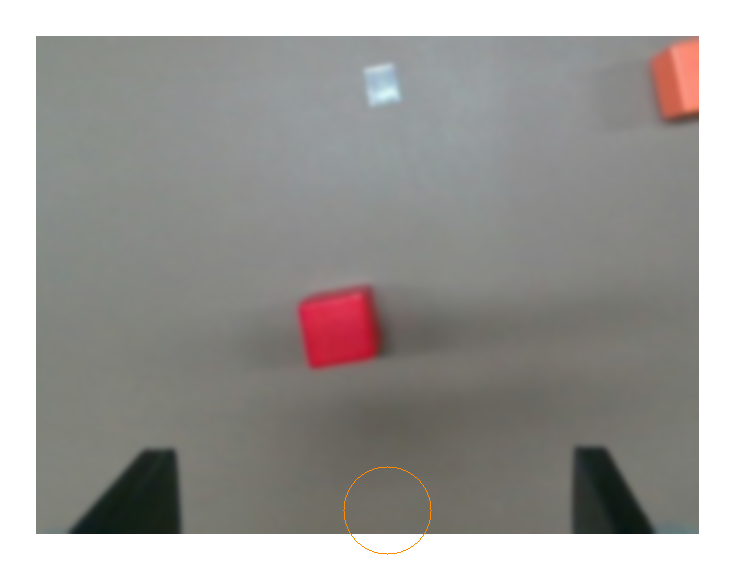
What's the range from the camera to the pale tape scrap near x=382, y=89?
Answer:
528 mm
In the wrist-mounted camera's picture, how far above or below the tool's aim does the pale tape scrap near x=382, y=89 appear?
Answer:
up: 125 mm
